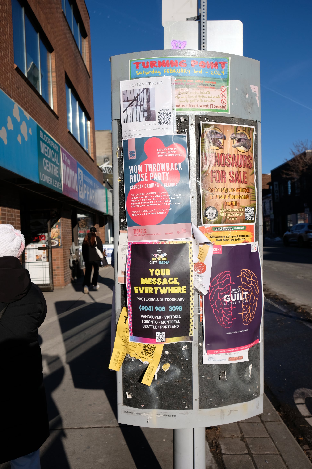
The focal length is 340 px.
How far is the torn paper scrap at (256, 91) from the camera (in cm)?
227.9
